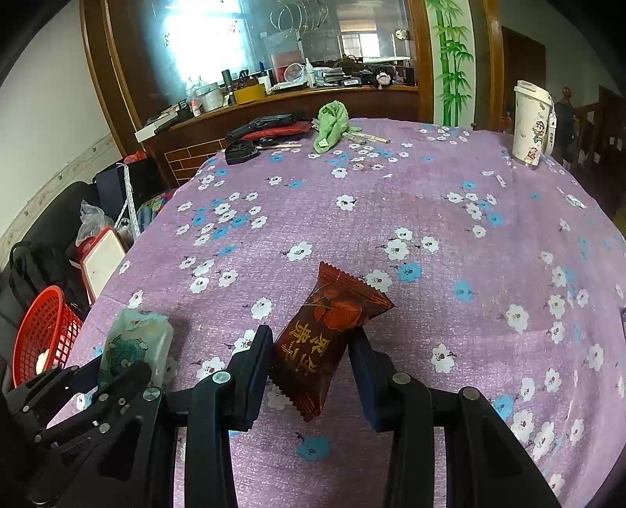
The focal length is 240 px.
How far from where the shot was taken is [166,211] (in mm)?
340

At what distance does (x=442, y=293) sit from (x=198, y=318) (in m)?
0.21

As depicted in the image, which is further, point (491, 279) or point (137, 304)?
point (137, 304)

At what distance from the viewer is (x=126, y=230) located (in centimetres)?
74.8

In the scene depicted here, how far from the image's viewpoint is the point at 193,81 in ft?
2.42

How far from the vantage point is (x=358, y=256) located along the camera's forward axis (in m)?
0.22

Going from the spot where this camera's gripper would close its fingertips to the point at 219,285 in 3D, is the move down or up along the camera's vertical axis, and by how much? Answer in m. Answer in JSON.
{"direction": "up", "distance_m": 0.022}

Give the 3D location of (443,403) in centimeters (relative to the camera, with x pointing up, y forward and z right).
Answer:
(-4.5, 6.2, 4.5)

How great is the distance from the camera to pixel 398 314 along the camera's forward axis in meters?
0.17

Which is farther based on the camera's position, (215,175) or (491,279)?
(215,175)

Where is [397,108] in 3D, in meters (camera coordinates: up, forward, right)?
(0.492, 0.574, 0.270)

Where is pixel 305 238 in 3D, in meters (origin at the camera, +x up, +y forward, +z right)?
(0.031, 0.243, -0.003)

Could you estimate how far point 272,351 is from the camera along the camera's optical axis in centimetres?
10.9

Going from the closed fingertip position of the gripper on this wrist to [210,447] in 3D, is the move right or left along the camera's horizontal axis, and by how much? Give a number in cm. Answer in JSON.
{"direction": "left", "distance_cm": 2.6}

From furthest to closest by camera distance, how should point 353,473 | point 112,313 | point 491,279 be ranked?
point 112,313
point 491,279
point 353,473

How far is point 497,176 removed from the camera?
28.4 centimetres

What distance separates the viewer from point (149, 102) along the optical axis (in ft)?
2.55

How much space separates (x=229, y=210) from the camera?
31.0 centimetres

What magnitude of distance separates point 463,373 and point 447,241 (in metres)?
0.13

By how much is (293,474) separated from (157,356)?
0.408 ft

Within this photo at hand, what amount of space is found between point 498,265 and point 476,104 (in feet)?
2.71

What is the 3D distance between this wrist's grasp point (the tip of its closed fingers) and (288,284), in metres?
0.08

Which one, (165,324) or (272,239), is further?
(272,239)

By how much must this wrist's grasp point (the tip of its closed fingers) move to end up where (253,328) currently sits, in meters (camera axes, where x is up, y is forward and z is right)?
(-0.010, 0.054, -0.045)

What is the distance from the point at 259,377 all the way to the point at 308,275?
134mm

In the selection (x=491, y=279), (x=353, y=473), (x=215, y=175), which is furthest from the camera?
(x=215, y=175)
